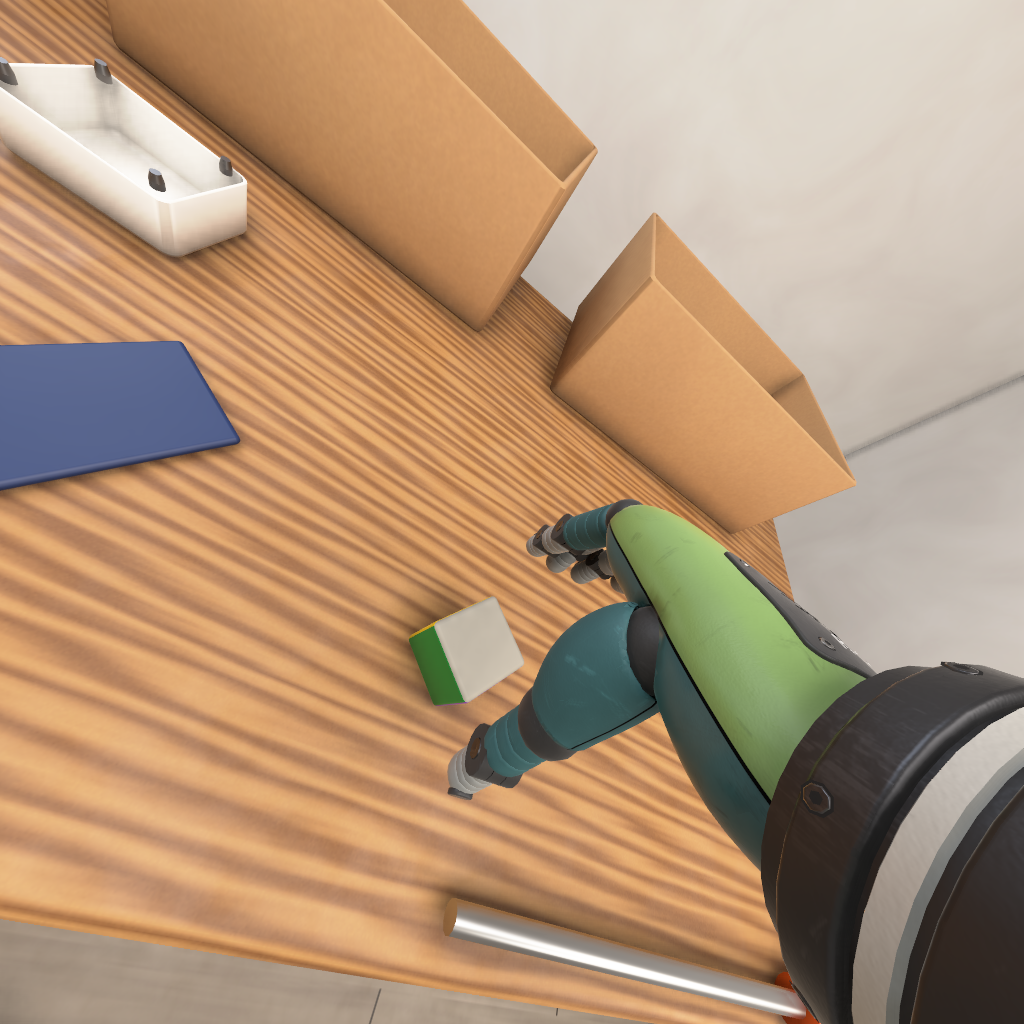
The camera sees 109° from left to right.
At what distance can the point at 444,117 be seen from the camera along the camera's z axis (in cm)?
37.0

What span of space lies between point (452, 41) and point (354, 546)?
2.548 feet

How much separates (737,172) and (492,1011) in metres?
2.274

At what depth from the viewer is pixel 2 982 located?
513 millimetres

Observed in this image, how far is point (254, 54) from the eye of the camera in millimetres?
371

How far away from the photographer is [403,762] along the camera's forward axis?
0.841ft

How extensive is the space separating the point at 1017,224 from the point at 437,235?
69.30 inches

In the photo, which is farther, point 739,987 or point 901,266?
point 901,266

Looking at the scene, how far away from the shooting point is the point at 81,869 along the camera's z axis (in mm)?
170

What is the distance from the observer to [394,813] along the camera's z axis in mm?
241

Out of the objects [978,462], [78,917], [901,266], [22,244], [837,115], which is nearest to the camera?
[78,917]

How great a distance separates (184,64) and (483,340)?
411mm

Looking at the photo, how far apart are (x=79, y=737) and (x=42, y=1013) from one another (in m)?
0.820

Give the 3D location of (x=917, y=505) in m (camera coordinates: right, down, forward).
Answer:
(1.534, -0.025, 1.376)

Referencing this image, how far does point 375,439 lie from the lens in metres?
0.359

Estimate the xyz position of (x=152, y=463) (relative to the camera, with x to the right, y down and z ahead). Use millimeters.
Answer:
(-250, -34, 252)

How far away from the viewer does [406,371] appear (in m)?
0.422

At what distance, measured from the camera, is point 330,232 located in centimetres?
45.5

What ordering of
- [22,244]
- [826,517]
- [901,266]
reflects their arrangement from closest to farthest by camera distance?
[22,244] < [901,266] < [826,517]

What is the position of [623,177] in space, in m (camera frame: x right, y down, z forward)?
(0.368, -1.105, 1.201)

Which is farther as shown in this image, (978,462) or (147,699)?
(978,462)

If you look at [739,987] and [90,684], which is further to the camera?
[739,987]

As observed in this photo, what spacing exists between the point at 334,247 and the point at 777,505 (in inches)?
30.00
